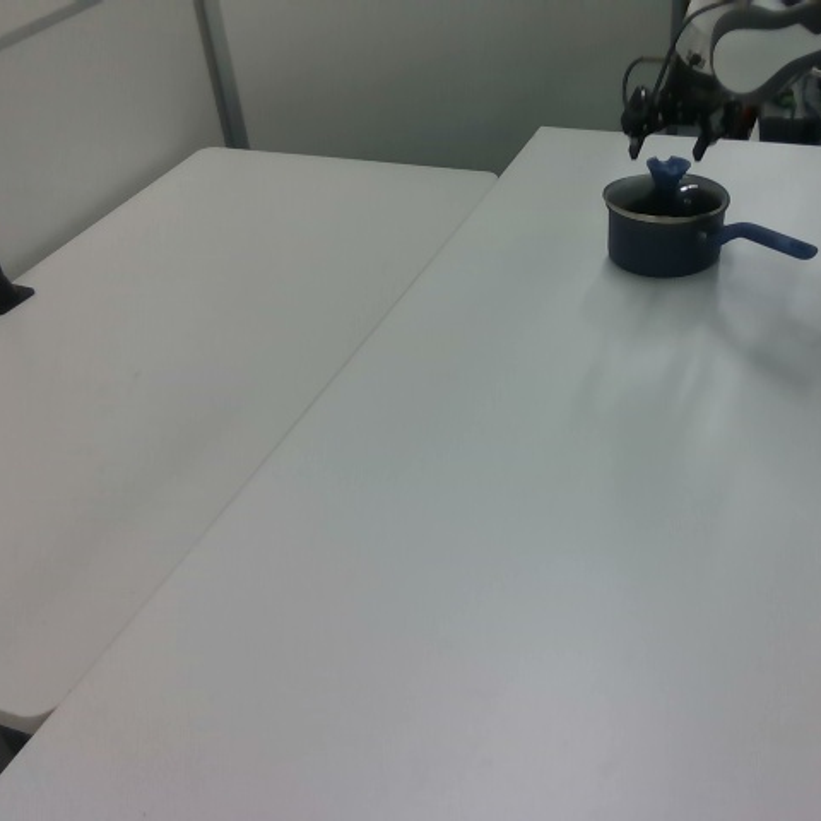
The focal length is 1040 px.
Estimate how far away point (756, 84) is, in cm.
110.7
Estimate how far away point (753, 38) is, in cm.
108.3
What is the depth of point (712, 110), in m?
1.345
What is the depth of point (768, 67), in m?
1.088
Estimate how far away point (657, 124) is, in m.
1.346
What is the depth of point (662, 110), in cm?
133.4
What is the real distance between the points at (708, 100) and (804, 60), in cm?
23.4
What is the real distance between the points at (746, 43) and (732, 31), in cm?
2.2
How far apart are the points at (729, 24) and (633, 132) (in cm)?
26.7
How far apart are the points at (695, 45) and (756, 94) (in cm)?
15.1
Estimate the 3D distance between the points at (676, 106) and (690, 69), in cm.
6.6
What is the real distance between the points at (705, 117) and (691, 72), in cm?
8.6
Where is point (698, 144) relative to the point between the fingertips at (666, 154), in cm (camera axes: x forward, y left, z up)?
-0.2, -4.4, 1.3
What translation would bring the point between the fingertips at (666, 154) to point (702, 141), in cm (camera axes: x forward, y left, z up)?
-1.3, -4.6, 1.5
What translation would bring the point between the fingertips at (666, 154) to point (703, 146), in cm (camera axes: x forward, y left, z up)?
-1.8, -4.7, 0.7
